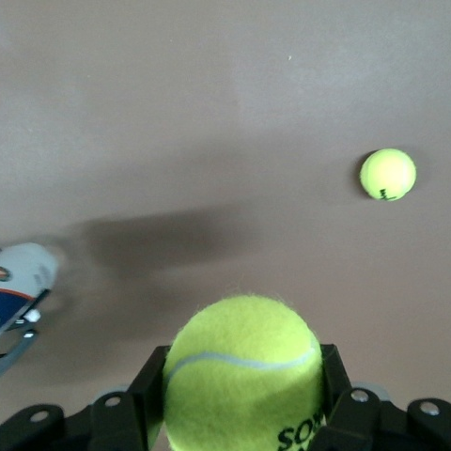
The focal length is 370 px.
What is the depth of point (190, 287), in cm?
55.6
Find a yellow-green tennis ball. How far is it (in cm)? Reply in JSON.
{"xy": [387, 174], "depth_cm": 45.1}
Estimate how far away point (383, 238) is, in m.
0.533
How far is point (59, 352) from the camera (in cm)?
59.2
